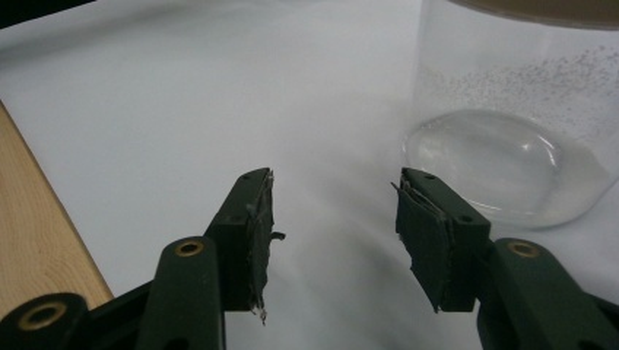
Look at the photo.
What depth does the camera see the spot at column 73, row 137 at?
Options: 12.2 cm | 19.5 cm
19.5 cm
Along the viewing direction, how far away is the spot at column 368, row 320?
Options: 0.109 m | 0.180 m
0.109 m
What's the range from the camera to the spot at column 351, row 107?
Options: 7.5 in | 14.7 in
7.5 in
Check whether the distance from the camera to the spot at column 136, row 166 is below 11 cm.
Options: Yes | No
No
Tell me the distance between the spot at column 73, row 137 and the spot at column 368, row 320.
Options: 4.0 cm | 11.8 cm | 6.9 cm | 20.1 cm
20.1 cm
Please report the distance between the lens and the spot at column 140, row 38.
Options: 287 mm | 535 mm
287 mm
